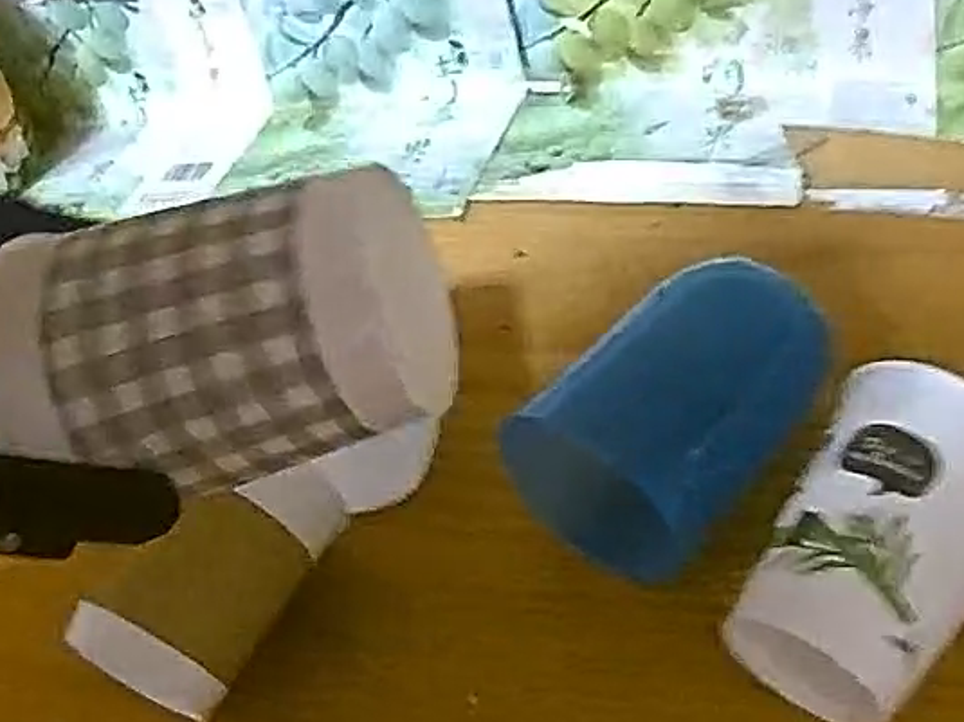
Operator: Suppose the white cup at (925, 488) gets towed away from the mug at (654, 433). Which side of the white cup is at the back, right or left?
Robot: left
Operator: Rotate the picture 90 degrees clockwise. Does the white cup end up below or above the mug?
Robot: below
